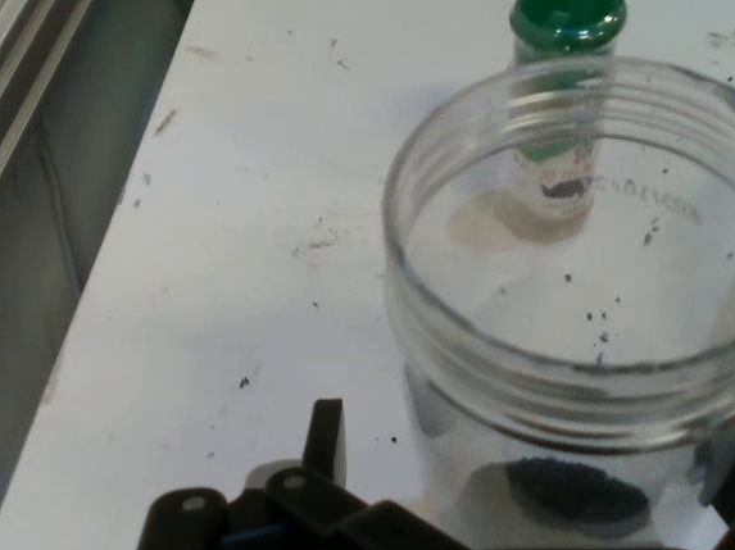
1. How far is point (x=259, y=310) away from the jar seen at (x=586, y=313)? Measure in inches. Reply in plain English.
The Euclidean distance from point (x=259, y=310) to the jar seen at (x=586, y=313) measures 5.3 in.
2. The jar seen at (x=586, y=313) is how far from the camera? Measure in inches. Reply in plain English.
Seen from the camera, the jar seen at (x=586, y=313) lies at a depth of 12.1 in.
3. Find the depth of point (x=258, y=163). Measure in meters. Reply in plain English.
Along the camera's viewing axis, point (x=258, y=163) is 0.385 m out.
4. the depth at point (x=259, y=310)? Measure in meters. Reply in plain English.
The camera is separated from point (x=259, y=310) by 0.333 m.
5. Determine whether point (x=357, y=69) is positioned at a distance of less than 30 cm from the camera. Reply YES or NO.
NO
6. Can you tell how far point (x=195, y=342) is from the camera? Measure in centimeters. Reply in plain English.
Measured from the camera, point (x=195, y=342) is 32.9 cm away.
